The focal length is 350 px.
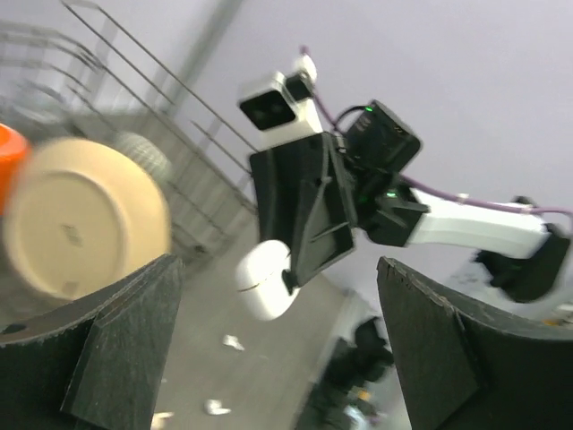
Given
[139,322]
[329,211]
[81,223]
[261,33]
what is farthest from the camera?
[261,33]

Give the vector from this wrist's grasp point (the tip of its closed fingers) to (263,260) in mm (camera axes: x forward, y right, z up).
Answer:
(72, -12, -9)

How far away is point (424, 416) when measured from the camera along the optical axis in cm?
9.7

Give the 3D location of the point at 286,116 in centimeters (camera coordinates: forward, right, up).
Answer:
(29.8, 0.0, 8.5)

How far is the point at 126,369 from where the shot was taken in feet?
0.31

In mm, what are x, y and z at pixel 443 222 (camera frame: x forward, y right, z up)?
(410, 183, -7)

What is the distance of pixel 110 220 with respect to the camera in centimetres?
34.4

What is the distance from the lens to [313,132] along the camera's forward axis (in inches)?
11.95

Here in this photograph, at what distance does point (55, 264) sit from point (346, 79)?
2.261 ft

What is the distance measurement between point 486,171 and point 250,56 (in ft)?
2.02

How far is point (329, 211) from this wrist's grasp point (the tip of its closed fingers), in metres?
0.15

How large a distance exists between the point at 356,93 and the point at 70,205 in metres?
0.65

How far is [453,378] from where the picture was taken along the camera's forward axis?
81mm

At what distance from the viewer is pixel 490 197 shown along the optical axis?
2.493 feet

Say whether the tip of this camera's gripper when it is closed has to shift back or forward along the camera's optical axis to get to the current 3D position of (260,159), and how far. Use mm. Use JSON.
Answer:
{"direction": "forward", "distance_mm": 150}

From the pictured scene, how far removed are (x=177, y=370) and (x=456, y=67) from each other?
761 millimetres

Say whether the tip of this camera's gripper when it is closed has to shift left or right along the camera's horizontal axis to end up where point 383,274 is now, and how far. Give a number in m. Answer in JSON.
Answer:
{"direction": "right", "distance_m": 0.041}

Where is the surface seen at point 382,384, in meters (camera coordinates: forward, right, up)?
(0.741, 0.202, -0.356)

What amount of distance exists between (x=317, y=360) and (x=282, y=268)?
0.50 meters

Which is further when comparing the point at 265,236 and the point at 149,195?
the point at 149,195

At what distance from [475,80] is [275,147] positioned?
61.3 centimetres

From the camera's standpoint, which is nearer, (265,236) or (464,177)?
(265,236)

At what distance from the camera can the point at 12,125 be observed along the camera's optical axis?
0.45 meters

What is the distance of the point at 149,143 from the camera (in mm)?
543

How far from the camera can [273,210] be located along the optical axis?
28.1cm

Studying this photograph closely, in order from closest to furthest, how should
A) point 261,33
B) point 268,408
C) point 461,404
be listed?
point 461,404 < point 268,408 < point 261,33

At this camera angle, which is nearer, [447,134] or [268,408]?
[268,408]
